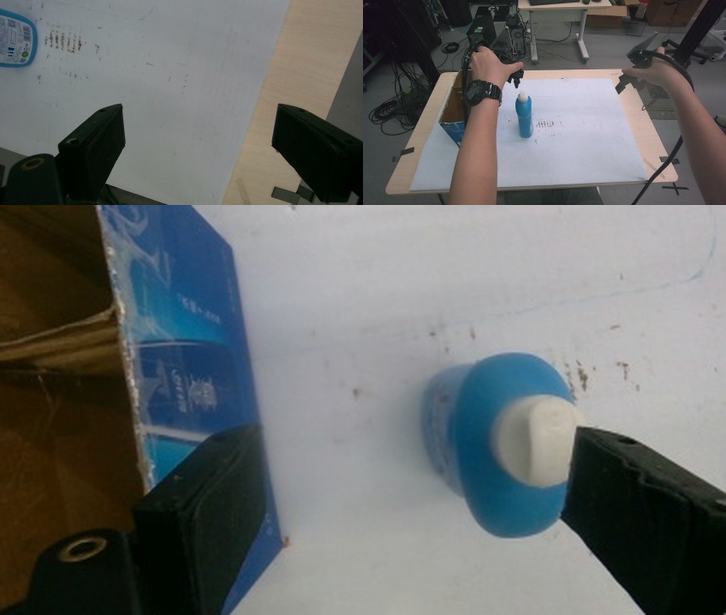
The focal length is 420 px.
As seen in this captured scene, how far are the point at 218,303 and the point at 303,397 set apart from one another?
96 mm

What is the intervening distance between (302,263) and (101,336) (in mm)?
175

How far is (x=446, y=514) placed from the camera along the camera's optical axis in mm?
335

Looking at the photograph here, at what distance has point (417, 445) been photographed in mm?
334

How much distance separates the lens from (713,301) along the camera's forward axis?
322mm

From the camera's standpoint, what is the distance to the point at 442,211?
12.98 inches

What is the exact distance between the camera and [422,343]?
332 millimetres

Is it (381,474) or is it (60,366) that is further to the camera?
(381,474)

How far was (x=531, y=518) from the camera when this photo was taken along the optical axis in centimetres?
17.1

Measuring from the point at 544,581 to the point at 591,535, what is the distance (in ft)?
0.94

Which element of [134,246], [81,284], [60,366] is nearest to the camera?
[134,246]

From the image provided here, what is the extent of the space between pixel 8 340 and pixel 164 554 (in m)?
0.24

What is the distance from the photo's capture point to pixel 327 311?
0.34 metres

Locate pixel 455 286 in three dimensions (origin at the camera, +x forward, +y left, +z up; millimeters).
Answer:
(330, -74, 98)

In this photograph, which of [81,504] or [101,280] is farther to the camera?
[101,280]

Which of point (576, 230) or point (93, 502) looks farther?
point (576, 230)

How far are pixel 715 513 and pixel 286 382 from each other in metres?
0.30

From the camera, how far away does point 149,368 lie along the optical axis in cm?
18.2

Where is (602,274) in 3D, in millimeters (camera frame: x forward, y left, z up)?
(325, -189, 107)

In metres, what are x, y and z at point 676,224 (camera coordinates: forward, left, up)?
(0.322, -0.246, 0.145)

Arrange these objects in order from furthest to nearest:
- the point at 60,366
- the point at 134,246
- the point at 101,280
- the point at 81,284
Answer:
the point at 101,280, the point at 81,284, the point at 60,366, the point at 134,246

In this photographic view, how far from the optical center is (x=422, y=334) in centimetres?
33.2

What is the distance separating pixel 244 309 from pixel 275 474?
13.5cm
